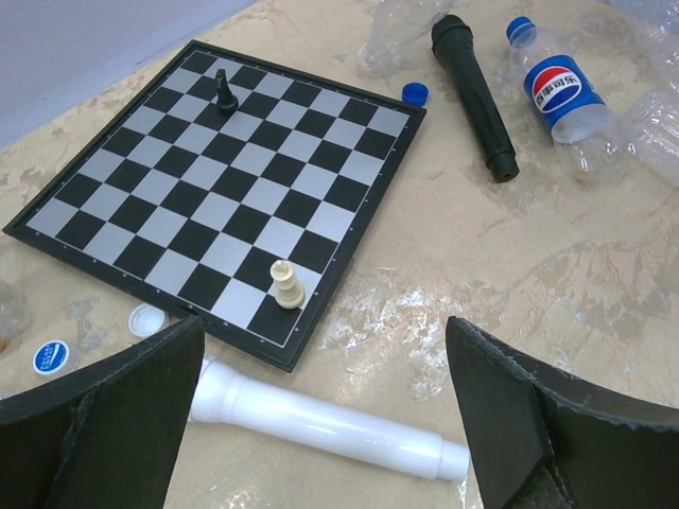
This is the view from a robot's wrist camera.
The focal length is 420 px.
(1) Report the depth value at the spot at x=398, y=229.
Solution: 16.0 inches.
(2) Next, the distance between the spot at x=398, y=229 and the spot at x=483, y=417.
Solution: Straight line: 12.1 inches.
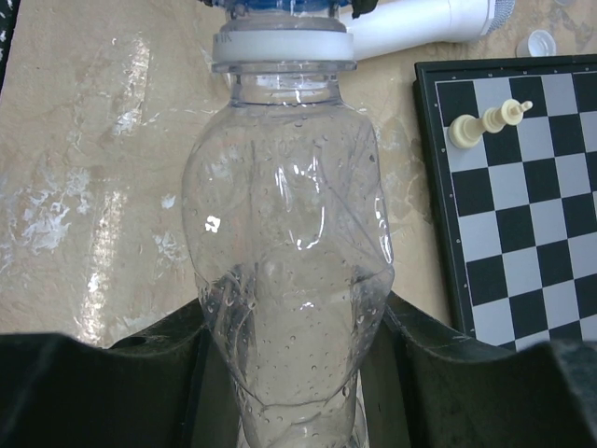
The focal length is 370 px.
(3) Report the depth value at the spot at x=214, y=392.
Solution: 3.4 inches.
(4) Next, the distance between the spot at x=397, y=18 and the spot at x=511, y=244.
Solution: Straight line: 7.7 inches.
